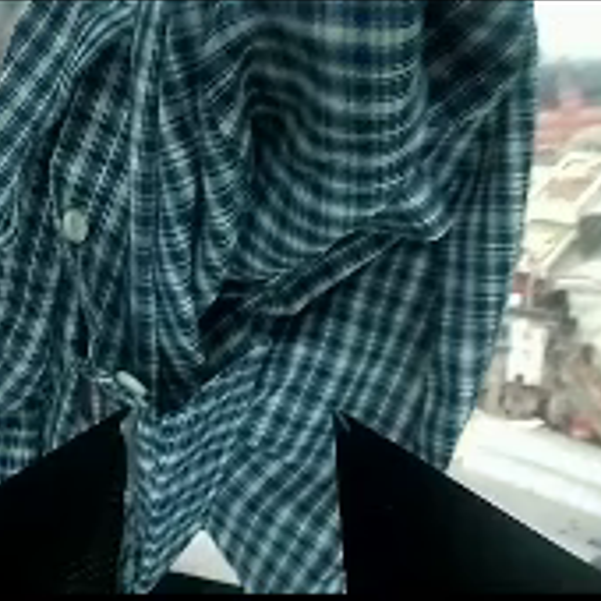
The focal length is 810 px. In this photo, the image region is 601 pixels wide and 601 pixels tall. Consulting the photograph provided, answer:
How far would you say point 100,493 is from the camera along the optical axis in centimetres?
12.9

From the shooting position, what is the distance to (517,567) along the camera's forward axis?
9.4 centimetres

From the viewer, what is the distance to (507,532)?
4.02 inches

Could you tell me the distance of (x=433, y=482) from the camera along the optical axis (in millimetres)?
118

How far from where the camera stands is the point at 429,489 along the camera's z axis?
115 millimetres

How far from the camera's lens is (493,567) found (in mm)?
94

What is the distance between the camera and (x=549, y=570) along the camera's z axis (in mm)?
94

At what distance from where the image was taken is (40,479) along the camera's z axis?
118mm

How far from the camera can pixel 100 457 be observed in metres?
0.13
